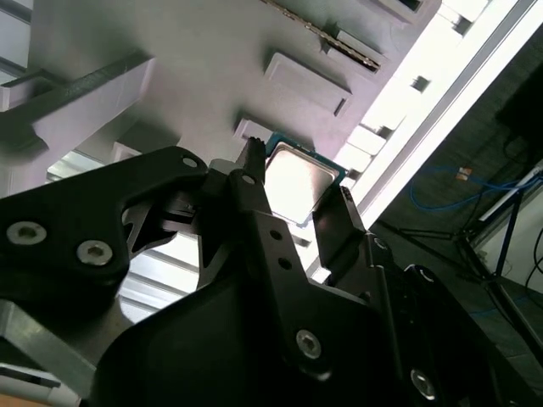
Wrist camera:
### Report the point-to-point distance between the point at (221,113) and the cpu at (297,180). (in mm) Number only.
112

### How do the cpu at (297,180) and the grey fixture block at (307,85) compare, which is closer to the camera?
cpu

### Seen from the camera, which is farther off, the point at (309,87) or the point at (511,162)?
point at (511,162)

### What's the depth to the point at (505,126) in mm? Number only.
1086

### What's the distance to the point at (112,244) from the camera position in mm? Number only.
68

